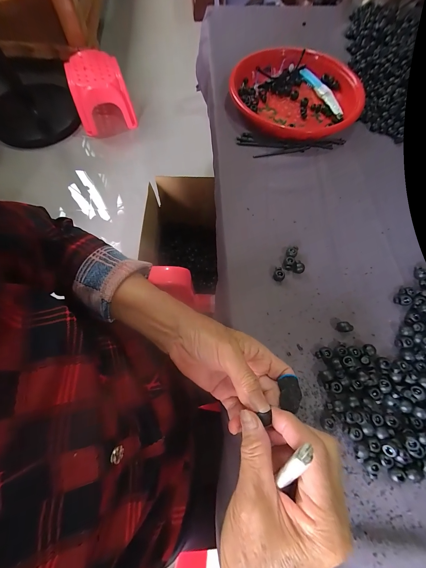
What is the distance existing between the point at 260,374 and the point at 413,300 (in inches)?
10.14

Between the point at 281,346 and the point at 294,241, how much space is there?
0.165m

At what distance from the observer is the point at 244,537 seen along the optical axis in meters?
0.147

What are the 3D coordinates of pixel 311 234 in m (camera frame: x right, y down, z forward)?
(0.158, -0.079, 0.374)

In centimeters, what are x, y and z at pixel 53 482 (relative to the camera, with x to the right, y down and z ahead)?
(-10.7, 13.3, 15.7)

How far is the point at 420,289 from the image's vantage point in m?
0.335

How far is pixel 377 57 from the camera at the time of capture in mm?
534

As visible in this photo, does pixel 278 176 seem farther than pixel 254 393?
Yes

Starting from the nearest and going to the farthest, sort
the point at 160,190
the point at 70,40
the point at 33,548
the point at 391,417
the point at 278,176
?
the point at 33,548 < the point at 391,417 < the point at 278,176 < the point at 160,190 < the point at 70,40

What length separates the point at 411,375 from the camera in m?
0.280

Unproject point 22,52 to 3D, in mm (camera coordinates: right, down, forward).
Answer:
(-959, -1166, 1176)

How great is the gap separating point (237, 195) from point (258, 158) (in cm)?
9.4

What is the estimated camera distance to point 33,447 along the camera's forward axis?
154 mm

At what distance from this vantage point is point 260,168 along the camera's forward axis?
413mm

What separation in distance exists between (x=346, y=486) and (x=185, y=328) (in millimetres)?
246

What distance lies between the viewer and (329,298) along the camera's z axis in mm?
330

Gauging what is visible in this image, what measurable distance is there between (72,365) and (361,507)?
0.322 meters

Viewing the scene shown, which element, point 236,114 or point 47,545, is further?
point 236,114

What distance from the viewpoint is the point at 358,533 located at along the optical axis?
0.766ft

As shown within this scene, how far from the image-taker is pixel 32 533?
14.2 cm

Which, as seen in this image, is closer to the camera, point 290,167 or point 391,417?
point 391,417

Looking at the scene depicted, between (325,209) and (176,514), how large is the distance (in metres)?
0.492

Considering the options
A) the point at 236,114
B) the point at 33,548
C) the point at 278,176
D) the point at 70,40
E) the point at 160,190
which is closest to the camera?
the point at 33,548
